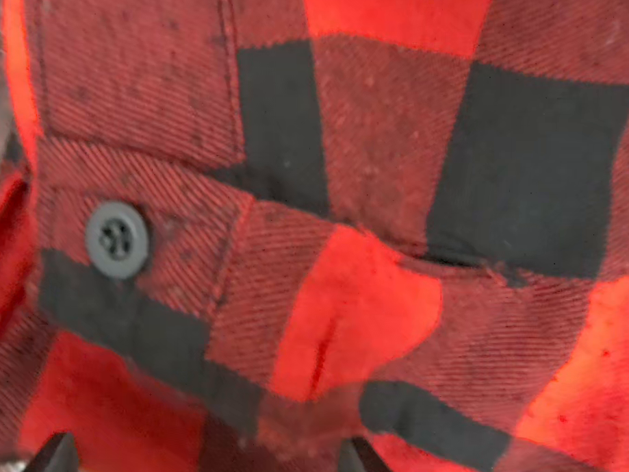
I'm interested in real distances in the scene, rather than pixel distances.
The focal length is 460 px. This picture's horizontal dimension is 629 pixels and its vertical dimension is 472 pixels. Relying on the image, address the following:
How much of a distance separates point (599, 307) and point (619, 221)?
1.6 centimetres

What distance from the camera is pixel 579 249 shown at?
0.101 m

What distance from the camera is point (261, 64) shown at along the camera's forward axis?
0.264 feet

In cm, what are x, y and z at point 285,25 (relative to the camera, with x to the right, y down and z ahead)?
(-0.6, -3.5, 8.1)

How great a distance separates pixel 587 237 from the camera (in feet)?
0.333

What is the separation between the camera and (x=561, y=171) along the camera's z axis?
0.099 m

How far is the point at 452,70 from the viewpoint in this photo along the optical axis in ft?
0.307

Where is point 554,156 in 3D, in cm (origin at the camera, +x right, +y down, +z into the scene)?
(4.3, -1.5, 9.9)

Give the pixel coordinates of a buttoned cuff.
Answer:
(118, 240)

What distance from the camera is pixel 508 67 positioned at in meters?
0.096

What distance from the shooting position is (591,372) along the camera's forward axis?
0.104 meters

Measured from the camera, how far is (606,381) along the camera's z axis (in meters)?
0.105
